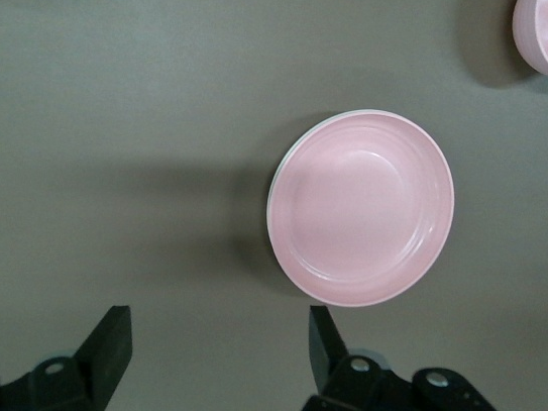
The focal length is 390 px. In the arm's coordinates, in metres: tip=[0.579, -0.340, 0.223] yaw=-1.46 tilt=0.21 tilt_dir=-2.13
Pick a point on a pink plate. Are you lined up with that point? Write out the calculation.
Pink plate: at (360, 198)
Where the gripper would land: (195, 188)
Offset right in the image ~ 0.170 m
Offset up in the image ~ -0.020 m
Image right, in the arm's axes = (cos(yaw), sin(yaw)) = (cos(-1.46), sin(-1.46)) = (0.111, -0.994)
Image up, in the arm's axes = (-sin(yaw), cos(yaw)) = (0.994, 0.111)
Move = offset right * image right + offset up * image up = 0.170 * (0.111, -0.994) + (-0.020) * (0.994, 0.111) = (-0.001, -0.171) m
Target = tip + move = (0.579, -0.340) + (-0.001, -0.171) = (0.578, -0.511) m
Length of the move = sqrt((-0.001)**2 + (-0.171)**2) = 0.171 m
Lined up (within 0.02 m)? 0.171 >= 0.02, so no
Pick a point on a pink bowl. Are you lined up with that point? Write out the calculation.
Pink bowl: at (538, 17)
Where the gripper would land: (195, 188)
Offset right in the image ~ 0.324 m
Offset up in the image ~ 0.153 m
Image right, in the arm's axes = (cos(yaw), sin(yaw)) = (cos(-1.46), sin(-1.46)) = (0.111, -0.994)
Image up, in the arm's axes = (-sin(yaw), cos(yaw)) = (0.994, 0.111)
Move = offset right * image right + offset up * image up = 0.324 * (0.111, -0.994) + 0.153 * (0.994, 0.111) = (0.188, -0.305) m
Target = tip + move = (0.579, -0.340) + (0.188, -0.305) = (0.767, -0.645) m
Length of the move = sqrt(0.188**2 + (-0.305)**2) = 0.358 m
Lined up (within 0.02 m)? 0.358 >= 0.02, so no
